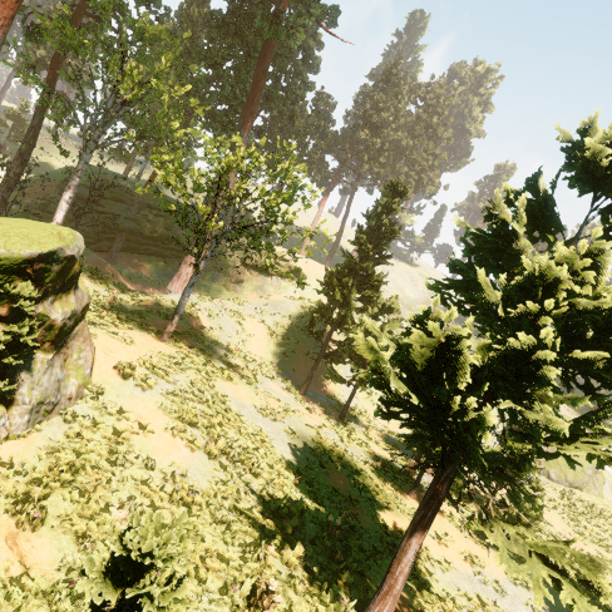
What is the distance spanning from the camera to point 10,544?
7.41 metres

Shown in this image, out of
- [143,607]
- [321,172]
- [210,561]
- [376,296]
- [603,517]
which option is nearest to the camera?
[143,607]

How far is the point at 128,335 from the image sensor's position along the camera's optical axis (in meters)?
16.2

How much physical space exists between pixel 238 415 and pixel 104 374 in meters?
5.27

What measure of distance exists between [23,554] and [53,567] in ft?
1.93

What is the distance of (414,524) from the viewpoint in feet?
33.7

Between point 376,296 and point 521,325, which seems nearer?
point 521,325

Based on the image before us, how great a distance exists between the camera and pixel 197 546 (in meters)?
9.78

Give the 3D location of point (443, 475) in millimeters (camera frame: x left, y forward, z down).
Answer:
(-3300, 10304, 4089)

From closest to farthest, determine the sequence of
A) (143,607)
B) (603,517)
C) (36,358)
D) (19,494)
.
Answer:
(143,607) → (19,494) → (36,358) → (603,517)

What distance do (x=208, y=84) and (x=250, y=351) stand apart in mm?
24267

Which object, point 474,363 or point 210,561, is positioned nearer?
point 474,363

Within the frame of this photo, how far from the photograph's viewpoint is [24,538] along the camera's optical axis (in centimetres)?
768

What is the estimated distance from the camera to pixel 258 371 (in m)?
25.9

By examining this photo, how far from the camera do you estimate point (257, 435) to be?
15.7 metres

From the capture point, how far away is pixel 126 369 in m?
13.2

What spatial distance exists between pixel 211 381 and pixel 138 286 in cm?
2013

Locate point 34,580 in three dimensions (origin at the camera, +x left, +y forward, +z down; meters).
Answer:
(4.78, 7.09, 4.78)

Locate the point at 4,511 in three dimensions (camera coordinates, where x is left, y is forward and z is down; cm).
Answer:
(601, 790, 406)

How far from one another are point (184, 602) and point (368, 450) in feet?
61.1

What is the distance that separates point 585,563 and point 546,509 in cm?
2465

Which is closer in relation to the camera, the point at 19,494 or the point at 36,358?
the point at 19,494

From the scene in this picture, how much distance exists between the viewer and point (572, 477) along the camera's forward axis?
3262cm
